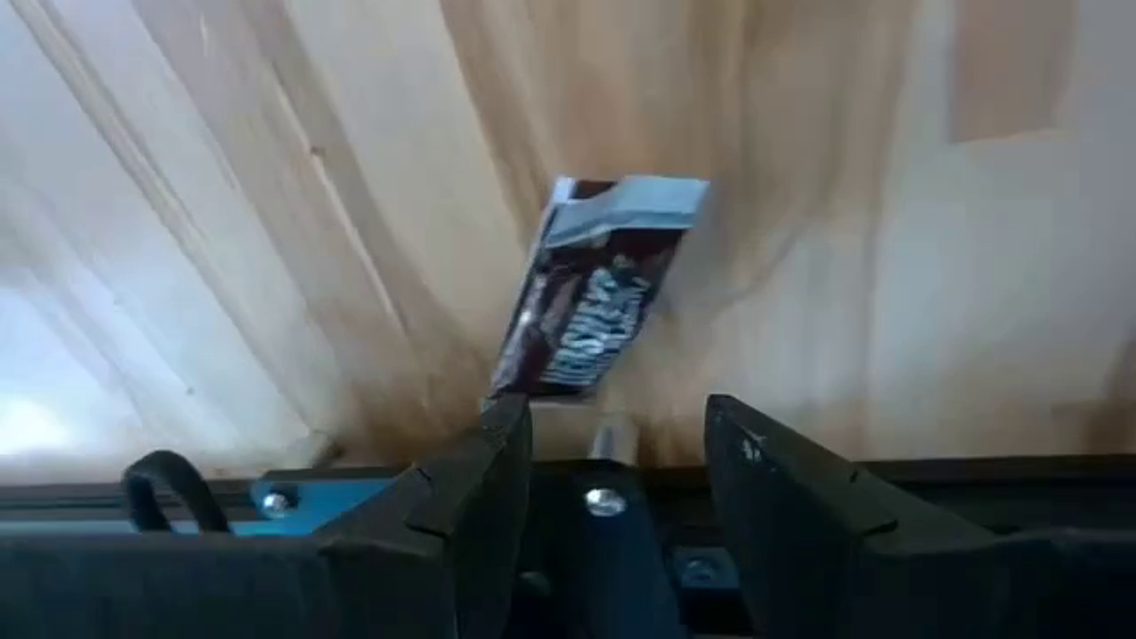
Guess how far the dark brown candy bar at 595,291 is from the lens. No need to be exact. 12 centimetres.
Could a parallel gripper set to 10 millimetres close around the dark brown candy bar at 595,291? No.
